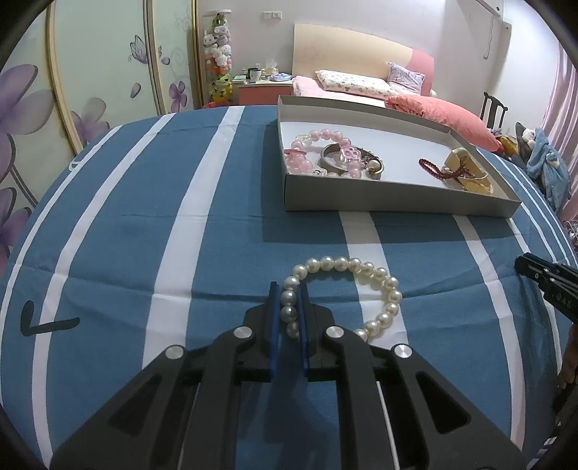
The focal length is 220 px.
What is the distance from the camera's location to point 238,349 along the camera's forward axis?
67 millimetres

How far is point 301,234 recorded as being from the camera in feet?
0.525

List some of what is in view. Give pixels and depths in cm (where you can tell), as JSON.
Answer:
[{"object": "metal bangle", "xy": [334, 159]}, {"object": "white pearl bracelet", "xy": [375, 278]}, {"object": "blue-and-white striped bed cover", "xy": [224, 231], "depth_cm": 15.7}, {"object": "pink bead bracelet", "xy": [318, 136]}]

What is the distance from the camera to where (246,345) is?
70 millimetres

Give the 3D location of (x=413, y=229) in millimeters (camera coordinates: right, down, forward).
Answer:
(107, -6, 170)

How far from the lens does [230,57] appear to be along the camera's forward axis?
1.428 m

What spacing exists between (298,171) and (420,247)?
12.5 cm

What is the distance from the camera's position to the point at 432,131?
30.6 cm

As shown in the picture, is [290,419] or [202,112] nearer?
[290,419]

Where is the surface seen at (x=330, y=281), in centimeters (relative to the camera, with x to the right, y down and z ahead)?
(2.6, 2.8, 13.6)

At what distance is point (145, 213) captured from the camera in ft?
0.544

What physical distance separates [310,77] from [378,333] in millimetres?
2176

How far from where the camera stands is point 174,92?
121.4cm

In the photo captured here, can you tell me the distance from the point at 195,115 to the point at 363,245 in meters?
0.336

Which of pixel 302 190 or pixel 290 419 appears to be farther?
pixel 302 190

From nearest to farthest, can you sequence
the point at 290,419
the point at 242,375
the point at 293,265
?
the point at 242,375
the point at 290,419
the point at 293,265

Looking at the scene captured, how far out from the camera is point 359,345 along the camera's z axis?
2.67 inches

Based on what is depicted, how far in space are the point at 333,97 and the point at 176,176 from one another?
1501 mm
